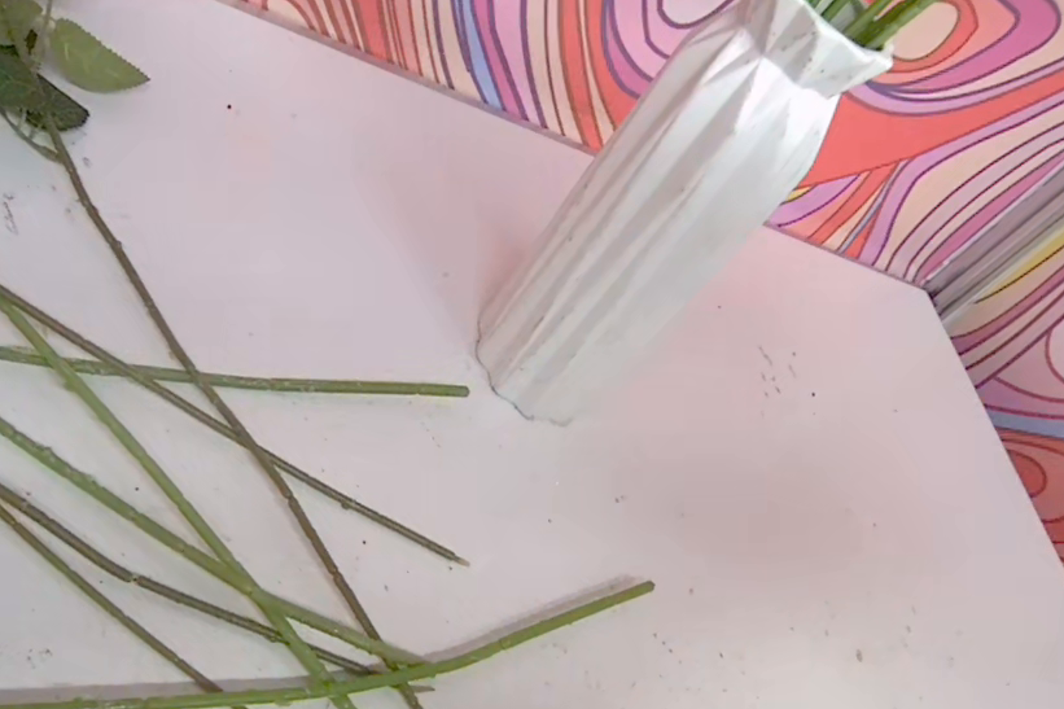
> Between saying the white vase is on the photo's right and saying it is on the photo's left, which is accurate, the second or the first?
(A) the first
(B) the second
(A)
> Sliding the white vase straight sideways out of the frame, which way is the shorter trip, right or left?
(A) right
(B) left
(A)
